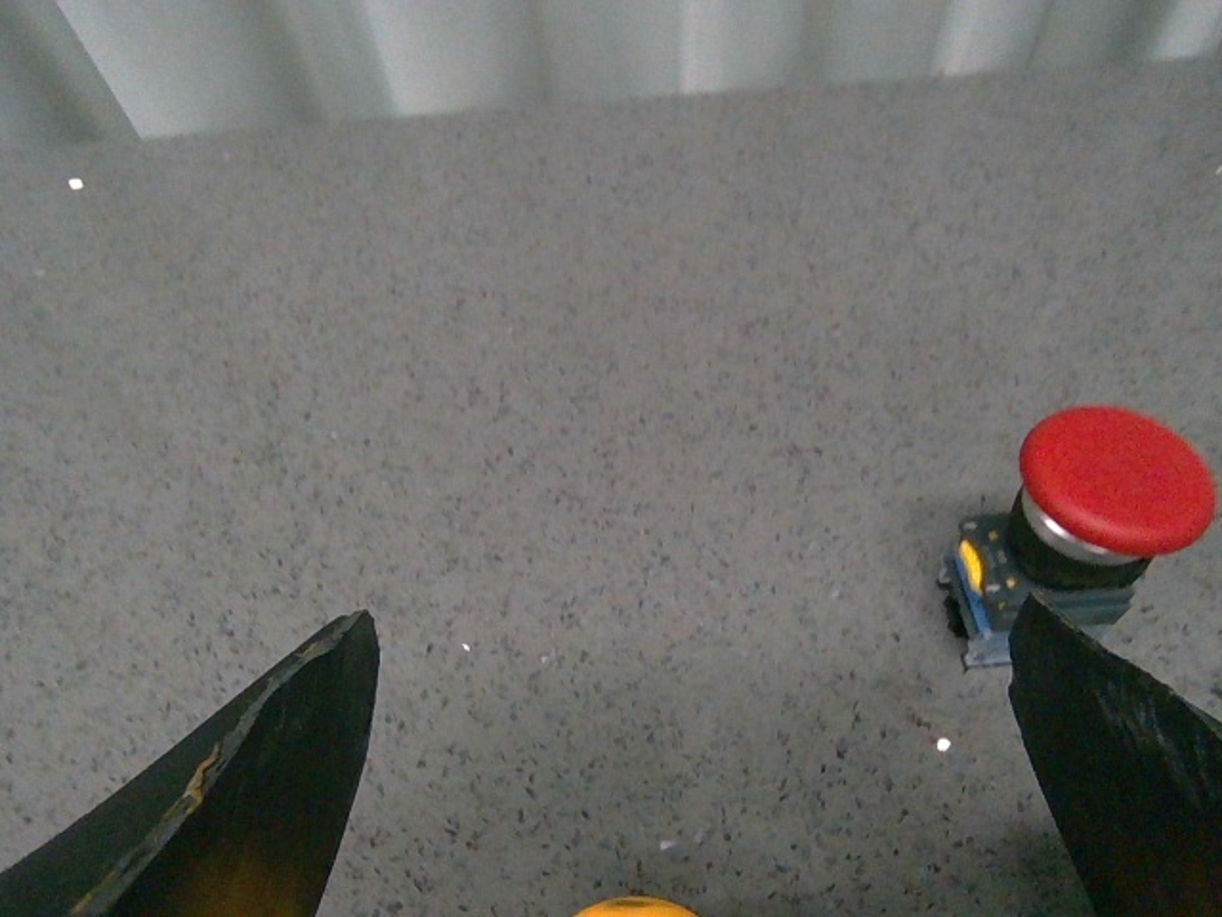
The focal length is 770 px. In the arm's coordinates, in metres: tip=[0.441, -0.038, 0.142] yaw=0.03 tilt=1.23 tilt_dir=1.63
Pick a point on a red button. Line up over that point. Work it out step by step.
Red button: at (1098, 507)
Going straight down, the gripper lands at: (674, 854)
Error right in the image ≈ 0.089 m
Error up in the image ≈ 0.045 m
Image right, in the arm's axes = (cos(yaw), sin(yaw)) = (cos(0.03), sin(0.03)) = (1.000, 0.030)
Image up, in the arm's axes = (-sin(yaw), cos(yaw)) = (-0.030, 1.000)
Move = error right × image right + error up × image up = 0.089 × (1.000, 0.030) + 0.045 × (-0.030, 1.000) = (0.088, 0.048) m
Target = tip + move = (0.441, -0.038) + (0.088, 0.048) = (0.529, 0.010) m
Distance to move = √(0.088² + 0.048²) = 0.100 m
Lined up already (within 0.02 m)? 0.100 ≥ 0.02, so no
